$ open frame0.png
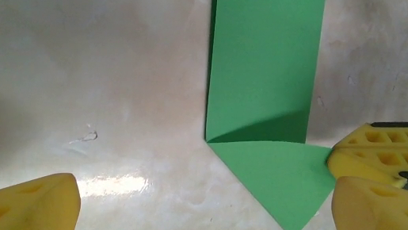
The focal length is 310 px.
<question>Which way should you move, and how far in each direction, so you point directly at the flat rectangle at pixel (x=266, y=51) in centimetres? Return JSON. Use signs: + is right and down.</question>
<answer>{"right_cm": 3.6, "down_cm": -0.4}</answer>
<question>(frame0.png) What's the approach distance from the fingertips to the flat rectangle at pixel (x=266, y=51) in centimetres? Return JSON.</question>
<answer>{"estimate_cm": 10.6}</answer>
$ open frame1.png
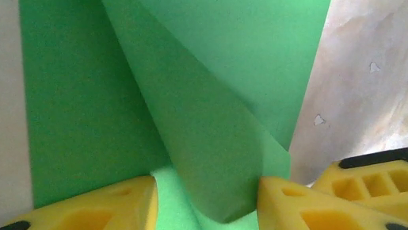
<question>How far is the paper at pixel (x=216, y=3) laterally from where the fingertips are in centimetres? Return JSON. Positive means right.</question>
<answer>{"right_cm": 0.3}</answer>
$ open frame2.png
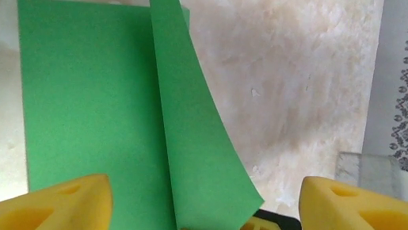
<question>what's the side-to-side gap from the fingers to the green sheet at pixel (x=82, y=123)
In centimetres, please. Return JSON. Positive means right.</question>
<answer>{"right_cm": -5.9}</answer>
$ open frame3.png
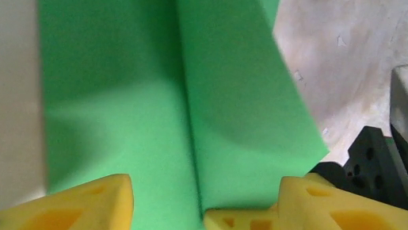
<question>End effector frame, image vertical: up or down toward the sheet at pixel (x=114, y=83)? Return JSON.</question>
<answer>{"estimate": "up"}</answer>
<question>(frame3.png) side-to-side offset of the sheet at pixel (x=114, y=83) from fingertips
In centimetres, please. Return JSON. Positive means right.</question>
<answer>{"right_cm": -3.0}</answer>
